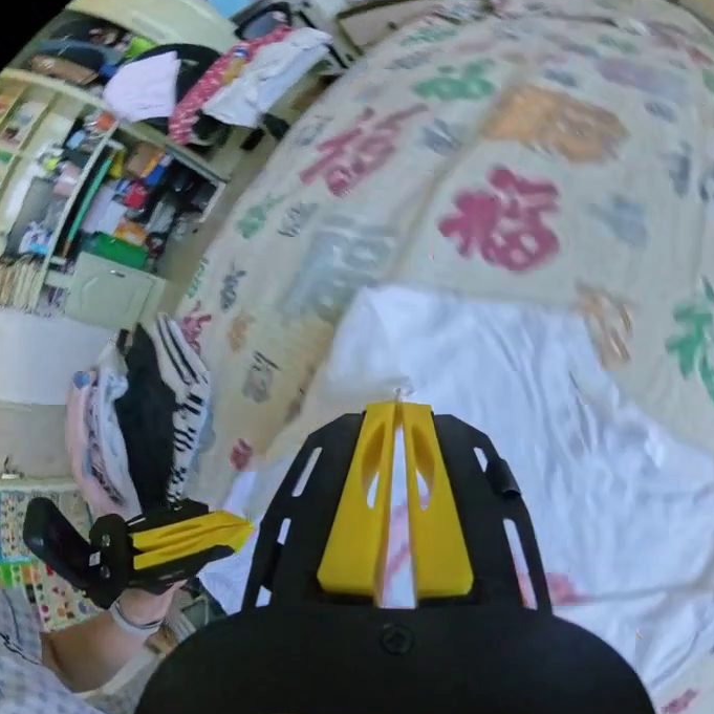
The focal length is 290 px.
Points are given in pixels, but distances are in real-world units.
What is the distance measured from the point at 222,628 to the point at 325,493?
0.145ft

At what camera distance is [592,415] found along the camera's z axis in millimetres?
205

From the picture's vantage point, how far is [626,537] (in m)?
0.155

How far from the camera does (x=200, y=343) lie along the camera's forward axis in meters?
0.554

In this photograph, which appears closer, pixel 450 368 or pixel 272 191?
pixel 450 368

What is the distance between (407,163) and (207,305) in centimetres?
45.1

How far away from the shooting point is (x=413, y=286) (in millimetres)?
333

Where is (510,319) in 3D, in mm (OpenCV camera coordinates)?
(150, -42, 268)

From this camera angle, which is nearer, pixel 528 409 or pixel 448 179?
pixel 528 409

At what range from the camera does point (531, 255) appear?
27.1 centimetres

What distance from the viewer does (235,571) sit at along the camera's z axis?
38.9cm

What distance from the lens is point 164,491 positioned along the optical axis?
0.493 metres

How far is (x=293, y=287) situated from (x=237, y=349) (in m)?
0.141

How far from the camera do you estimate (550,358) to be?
0.238 metres

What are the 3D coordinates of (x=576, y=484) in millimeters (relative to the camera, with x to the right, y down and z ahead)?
(194, 107, 197)

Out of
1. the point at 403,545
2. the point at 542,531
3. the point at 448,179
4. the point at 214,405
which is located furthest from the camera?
the point at 214,405

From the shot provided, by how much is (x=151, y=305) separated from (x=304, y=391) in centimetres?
227.1

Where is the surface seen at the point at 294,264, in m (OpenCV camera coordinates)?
(-0.098, -0.144, 0.451)

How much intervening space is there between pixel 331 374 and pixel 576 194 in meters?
0.366

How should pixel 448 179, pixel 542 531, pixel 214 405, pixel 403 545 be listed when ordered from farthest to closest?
pixel 214 405 > pixel 448 179 > pixel 403 545 > pixel 542 531

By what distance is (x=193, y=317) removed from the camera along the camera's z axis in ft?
1.954

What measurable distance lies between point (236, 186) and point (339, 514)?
88.80 inches

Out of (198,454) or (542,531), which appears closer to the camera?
(542,531)
